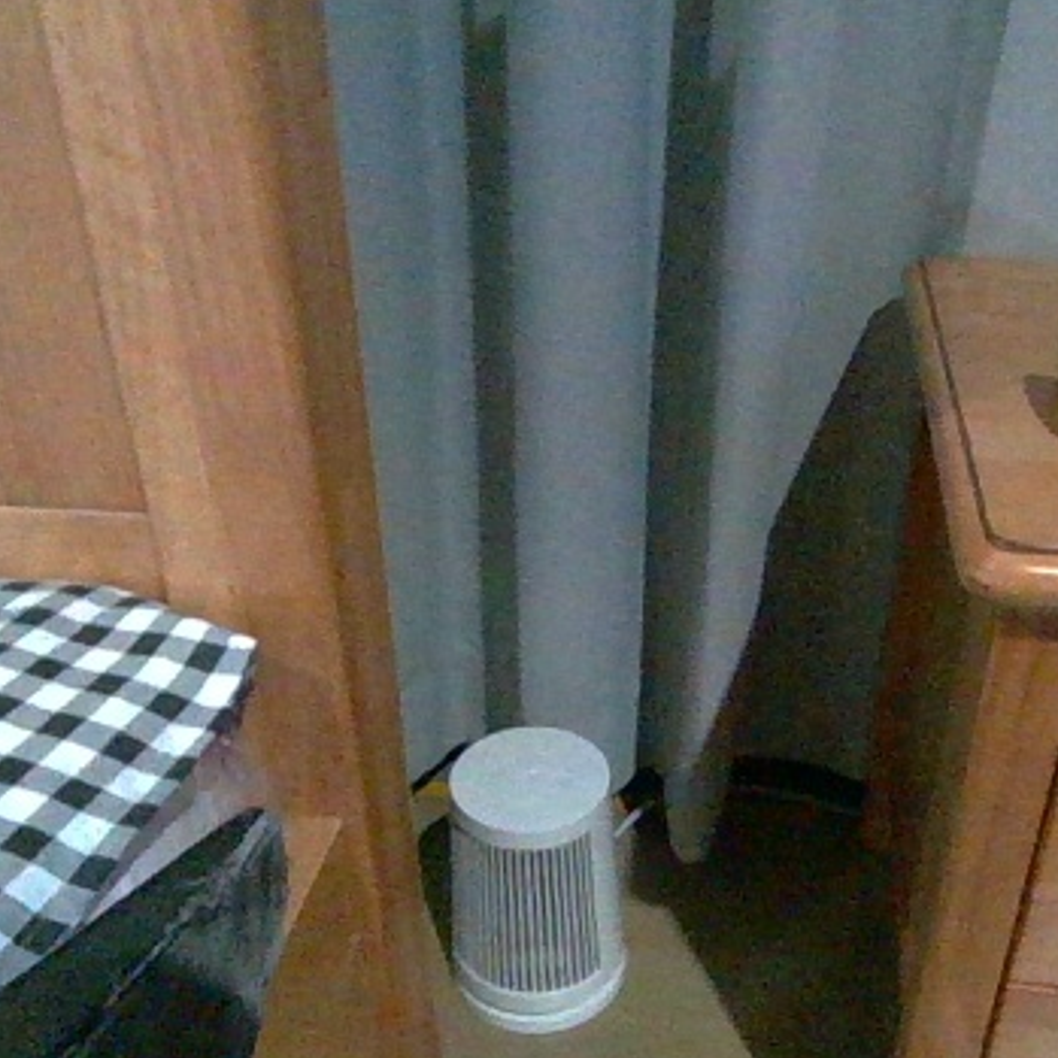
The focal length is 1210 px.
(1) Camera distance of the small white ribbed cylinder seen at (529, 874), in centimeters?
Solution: 81.9cm
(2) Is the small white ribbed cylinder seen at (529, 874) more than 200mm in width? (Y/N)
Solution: N
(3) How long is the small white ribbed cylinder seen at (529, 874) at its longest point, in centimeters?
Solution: 22.7cm
